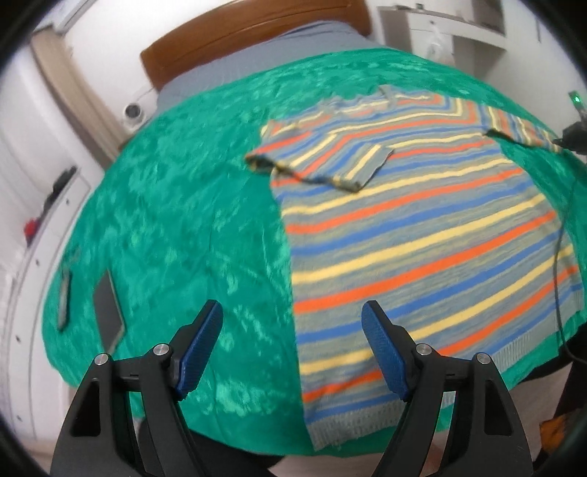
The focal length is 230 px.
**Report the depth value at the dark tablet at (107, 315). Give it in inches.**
Approximately 10.1 in.

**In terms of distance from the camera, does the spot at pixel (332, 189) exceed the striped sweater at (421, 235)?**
Yes.

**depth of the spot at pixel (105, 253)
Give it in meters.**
Approximately 0.344 m.

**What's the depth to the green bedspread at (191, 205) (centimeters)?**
Approximately 32.6 cm.

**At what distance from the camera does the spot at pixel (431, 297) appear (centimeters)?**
Approximately 16.5 cm.

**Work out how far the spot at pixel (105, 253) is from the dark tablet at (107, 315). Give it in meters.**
Approximately 0.152 m.

